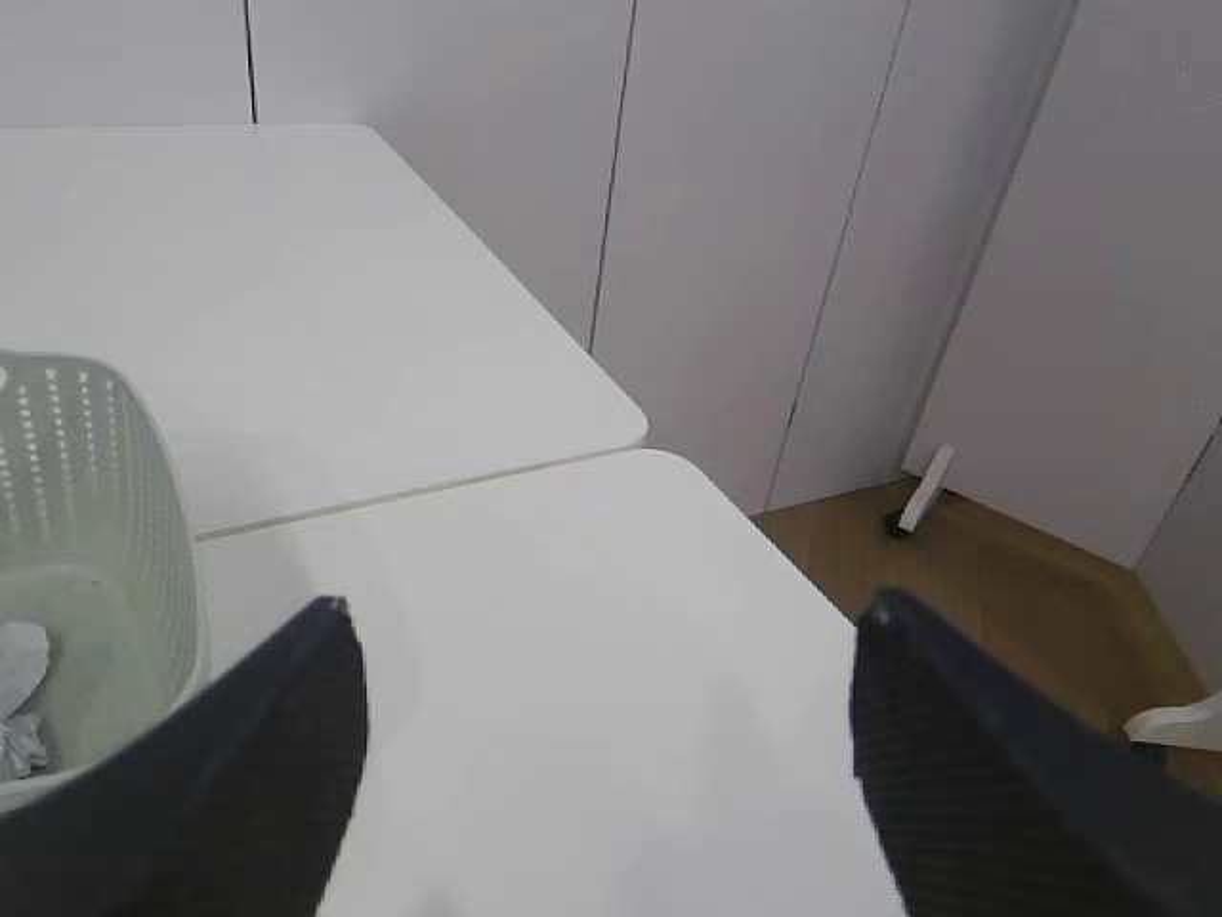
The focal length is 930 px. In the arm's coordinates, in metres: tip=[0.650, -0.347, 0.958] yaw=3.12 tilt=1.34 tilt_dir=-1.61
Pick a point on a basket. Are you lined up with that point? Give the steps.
Basket: pixel (94, 497)
Spot straight below the gripper: below the image
Offset right in the image ≈ -0.188 m
Offset up in the image ≈ 0.211 m
Image right, in the arm's axes = (cos(yaw), sin(yaw)) = (cos(3.12), sin(3.12)) = (-1.000, 0.022)
Image up, in the arm's axes = (-sin(yaw), cos(yaw)) = (-0.022, -1.000)
Move = offset right × image right + offset up × image up = -0.188 × (-1.000, 0.022) + 0.211 × (-0.022, -1.000) = (0.183, -0.215) m
New position = tip + move = (0.650, -0.347) + (0.183, -0.215) = (0.833, -0.562) m
Length of the move = √(0.183² + (-0.215)²) = 0.282 m
Lined up (within 0.02 m)? 0.282 ≥ 0.02, so no
